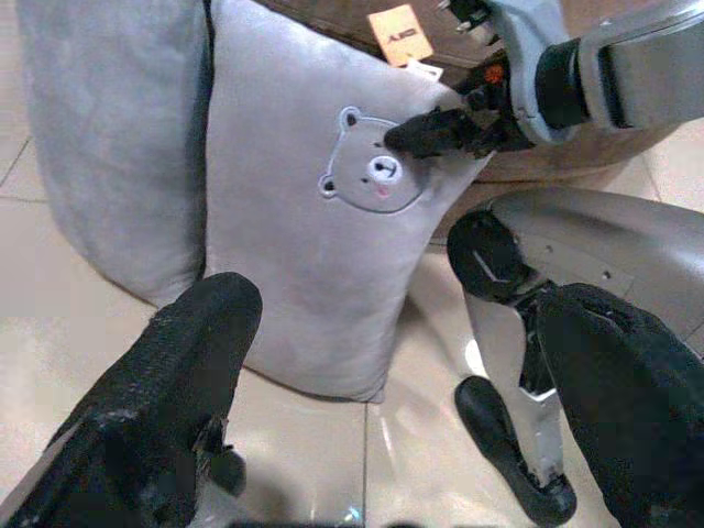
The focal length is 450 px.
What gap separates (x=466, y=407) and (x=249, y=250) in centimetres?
40.3

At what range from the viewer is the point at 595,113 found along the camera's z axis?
23.8 centimetres

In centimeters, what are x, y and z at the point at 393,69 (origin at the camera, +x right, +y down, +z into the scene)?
(2.5, -14.5, 33.1)

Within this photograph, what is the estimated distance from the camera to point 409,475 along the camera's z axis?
24.09 inches

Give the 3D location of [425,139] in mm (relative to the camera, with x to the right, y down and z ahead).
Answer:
(47, -89, 317)

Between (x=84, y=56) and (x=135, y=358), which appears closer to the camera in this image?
(x=135, y=358)

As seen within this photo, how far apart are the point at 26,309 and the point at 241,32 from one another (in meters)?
0.494

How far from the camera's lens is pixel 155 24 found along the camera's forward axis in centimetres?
37.3

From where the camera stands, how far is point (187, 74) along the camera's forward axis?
40.2cm

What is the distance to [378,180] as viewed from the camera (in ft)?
1.193

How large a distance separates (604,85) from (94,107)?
0.419 m

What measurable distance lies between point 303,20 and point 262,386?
1.492ft

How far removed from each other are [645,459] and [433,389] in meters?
0.626

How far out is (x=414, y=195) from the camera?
0.371 meters

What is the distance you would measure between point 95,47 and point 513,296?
43.5 centimetres

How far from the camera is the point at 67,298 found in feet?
2.000

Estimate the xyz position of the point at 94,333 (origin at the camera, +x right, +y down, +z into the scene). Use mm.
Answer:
(-354, 92, 593)

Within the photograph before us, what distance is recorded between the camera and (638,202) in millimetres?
314

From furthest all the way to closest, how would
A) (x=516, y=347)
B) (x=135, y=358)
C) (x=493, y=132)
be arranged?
(x=516, y=347) → (x=493, y=132) → (x=135, y=358)

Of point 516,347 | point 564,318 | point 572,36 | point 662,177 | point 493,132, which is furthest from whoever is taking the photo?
point 662,177

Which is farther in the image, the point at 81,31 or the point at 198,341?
the point at 81,31

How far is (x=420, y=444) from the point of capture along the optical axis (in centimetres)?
63.3

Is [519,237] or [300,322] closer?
[519,237]
